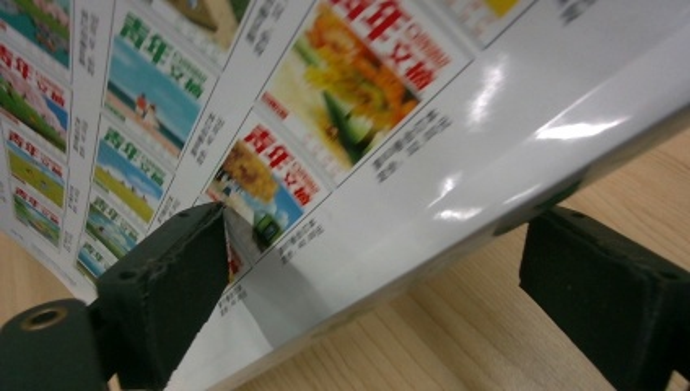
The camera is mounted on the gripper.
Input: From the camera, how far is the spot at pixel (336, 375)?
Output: Approximately 17 cm.
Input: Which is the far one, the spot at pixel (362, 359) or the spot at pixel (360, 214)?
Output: The spot at pixel (362, 359) lies farther out.
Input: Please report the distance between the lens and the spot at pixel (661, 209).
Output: Estimated at 17 cm.
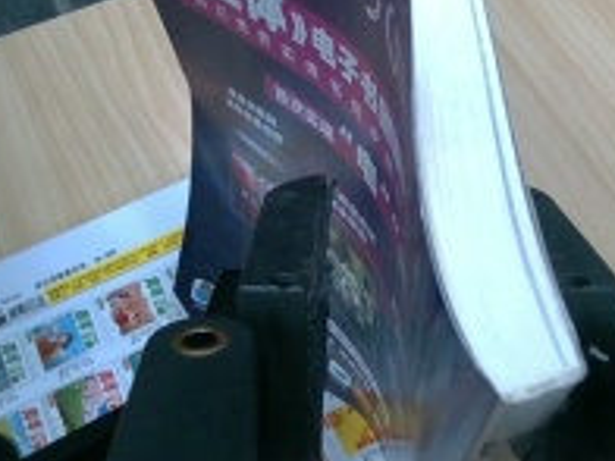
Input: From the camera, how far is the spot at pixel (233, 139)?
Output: Approximately 21 cm.
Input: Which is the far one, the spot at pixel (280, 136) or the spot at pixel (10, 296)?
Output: The spot at pixel (10, 296) lies farther out.
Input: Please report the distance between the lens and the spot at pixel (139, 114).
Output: Estimated at 40 cm.
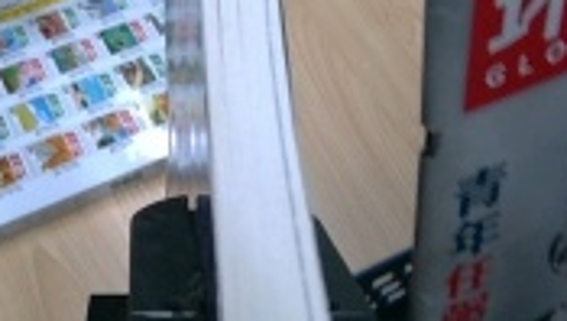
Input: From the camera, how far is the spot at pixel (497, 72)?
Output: Approximately 20 cm.
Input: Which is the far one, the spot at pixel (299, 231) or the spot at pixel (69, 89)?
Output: The spot at pixel (69, 89) lies farther out.
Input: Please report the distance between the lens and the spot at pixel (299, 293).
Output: Estimated at 6 cm.
